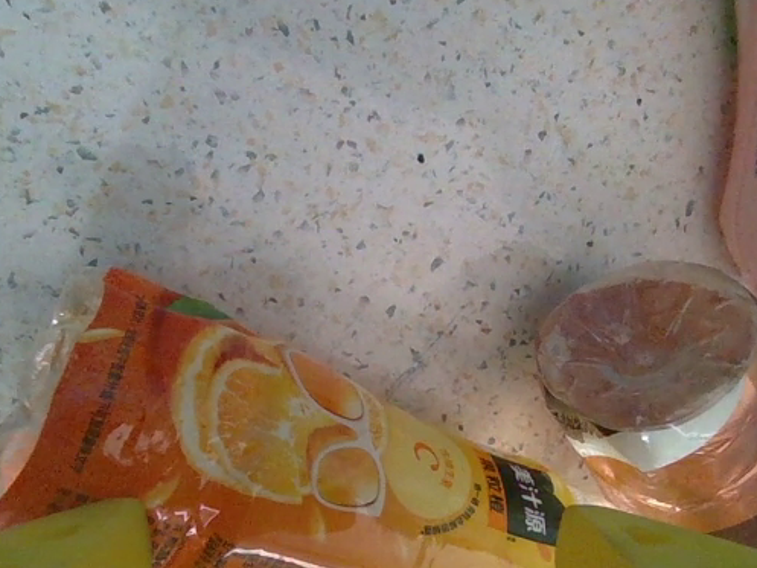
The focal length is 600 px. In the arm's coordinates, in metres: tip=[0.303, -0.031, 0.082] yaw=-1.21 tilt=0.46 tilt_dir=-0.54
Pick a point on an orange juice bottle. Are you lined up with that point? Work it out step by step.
Orange juice bottle: at (299, 486)
Spot straight below the gripper: (324, 497)
Error right in the picture ≈ -0.003 m
Error up in the picture ≈ 0.002 m
Picture right, in the arm's axes = (cos(yaw), sin(yaw)) = (cos(-1.21), sin(-1.21)) = (0.353, -0.936)
Picture up, in the arm's axes = (-sin(yaw), cos(yaw)) = (0.936, 0.353)
Move = error right · picture right + error up · picture up = -0.003 · (0.353, -0.936) + 0.002 · (0.936, 0.353) = (0.001, 0.004) m
Goal = tip + move = (0.303, -0.031) + (0.001, 0.004) = (0.304, -0.027) m
Length of the move = √(0.001² + 0.004²) = 0.004 m
Lined up (within 0.02 m)? 0.004 < 0.02, so yes
